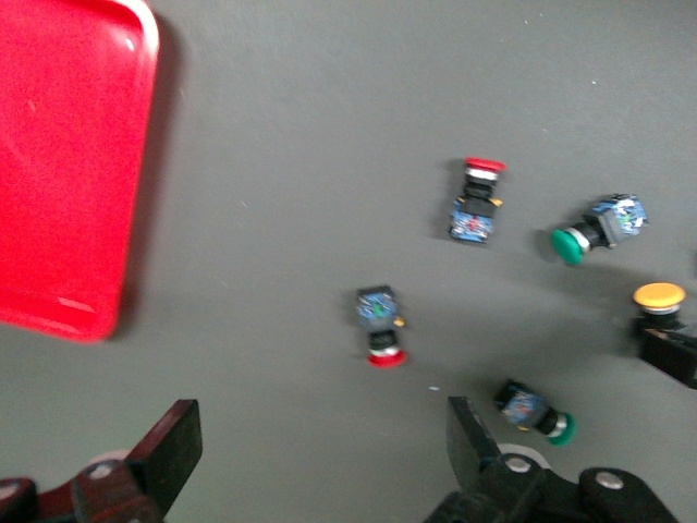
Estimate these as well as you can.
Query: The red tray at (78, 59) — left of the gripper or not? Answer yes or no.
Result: yes
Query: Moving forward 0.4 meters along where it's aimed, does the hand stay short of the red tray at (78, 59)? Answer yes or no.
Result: no
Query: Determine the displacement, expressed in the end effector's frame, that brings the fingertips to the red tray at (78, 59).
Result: 0.242 meters to the left, 0.233 meters up, 0.243 meters forward
